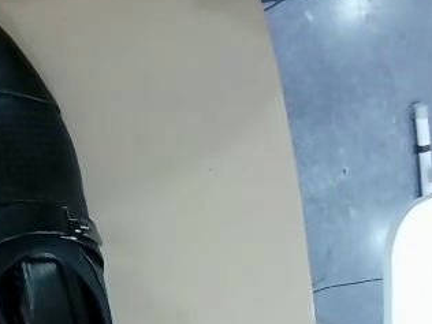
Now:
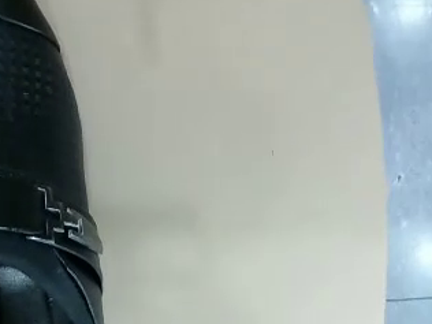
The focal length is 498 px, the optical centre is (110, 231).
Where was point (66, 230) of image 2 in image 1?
[82, 231]
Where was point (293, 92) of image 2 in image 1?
[222, 124]
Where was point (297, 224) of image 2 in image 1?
[233, 218]
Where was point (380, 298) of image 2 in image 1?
[305, 268]
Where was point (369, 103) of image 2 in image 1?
[281, 125]
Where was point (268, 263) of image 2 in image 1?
[215, 247]
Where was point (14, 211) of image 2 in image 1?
[50, 221]
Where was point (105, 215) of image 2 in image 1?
[97, 222]
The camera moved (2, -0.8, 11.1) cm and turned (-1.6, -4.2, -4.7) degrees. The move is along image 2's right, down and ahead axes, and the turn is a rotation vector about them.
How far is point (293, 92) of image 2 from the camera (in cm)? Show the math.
Same point in image 1: (222, 124)
Lens distortion: too large to triangulate
Depth ≈ 25.7 cm
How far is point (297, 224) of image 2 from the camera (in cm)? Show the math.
Same point in image 1: (233, 218)
Lens distortion: too large to triangulate
Depth ≈ 27.6 cm
